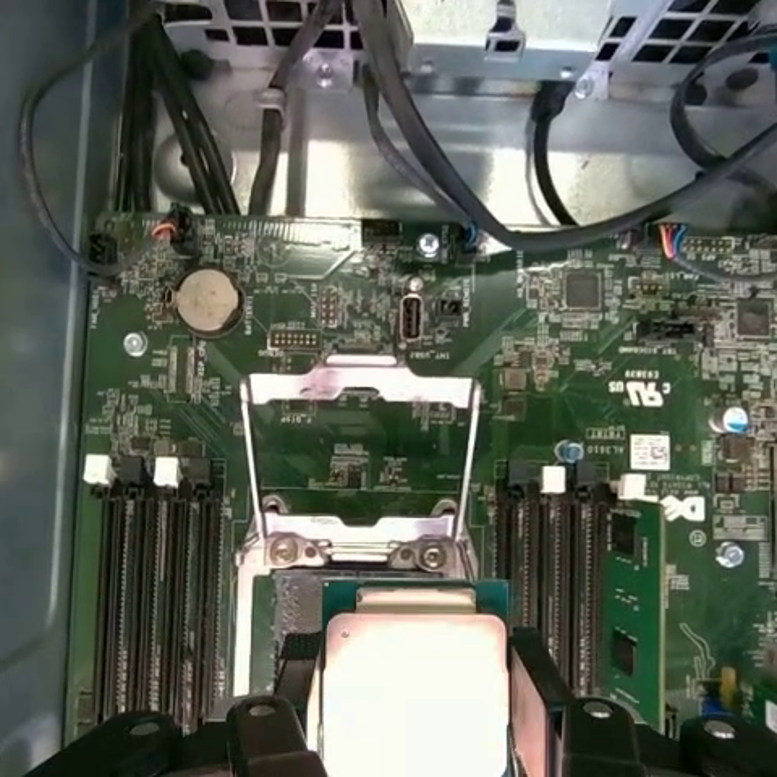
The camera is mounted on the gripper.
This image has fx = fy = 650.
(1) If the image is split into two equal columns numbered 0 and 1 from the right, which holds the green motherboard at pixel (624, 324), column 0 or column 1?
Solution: column 0
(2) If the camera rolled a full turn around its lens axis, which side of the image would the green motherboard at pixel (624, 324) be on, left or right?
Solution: right
